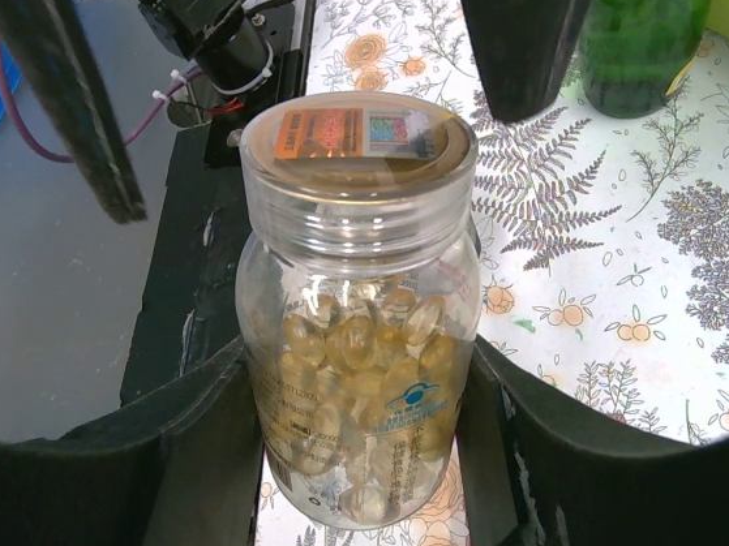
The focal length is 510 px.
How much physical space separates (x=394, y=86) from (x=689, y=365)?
29.5cm

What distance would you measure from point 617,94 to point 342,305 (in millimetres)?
310

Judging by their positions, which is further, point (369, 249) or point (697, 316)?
point (697, 316)

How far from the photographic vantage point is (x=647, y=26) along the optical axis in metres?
0.27

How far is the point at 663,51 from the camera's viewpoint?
285 millimetres

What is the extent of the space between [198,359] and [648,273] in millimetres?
307

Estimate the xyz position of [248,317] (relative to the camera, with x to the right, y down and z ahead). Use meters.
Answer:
(-0.023, 0.009, 0.101)

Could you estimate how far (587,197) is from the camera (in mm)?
326

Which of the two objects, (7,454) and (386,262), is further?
(386,262)

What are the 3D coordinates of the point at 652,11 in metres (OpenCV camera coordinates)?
(0.151, -0.137, 0.263)

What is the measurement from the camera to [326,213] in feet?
0.25

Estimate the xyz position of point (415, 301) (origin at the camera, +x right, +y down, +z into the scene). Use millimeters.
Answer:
(9, 5, 89)

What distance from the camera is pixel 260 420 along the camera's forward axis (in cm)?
11.6

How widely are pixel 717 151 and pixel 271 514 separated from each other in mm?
352

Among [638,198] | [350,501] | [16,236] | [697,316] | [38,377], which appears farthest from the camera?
[16,236]

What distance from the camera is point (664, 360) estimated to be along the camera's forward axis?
0.27 m

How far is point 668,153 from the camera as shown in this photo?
319 mm

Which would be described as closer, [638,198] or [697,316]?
[697,316]

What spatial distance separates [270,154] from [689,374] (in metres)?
0.27

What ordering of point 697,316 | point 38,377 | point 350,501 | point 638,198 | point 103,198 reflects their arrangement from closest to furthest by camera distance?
point 103,198, point 350,501, point 697,316, point 638,198, point 38,377

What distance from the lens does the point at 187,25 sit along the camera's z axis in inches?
14.90

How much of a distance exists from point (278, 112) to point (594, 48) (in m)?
0.28

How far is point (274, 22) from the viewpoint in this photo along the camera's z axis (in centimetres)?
50.6
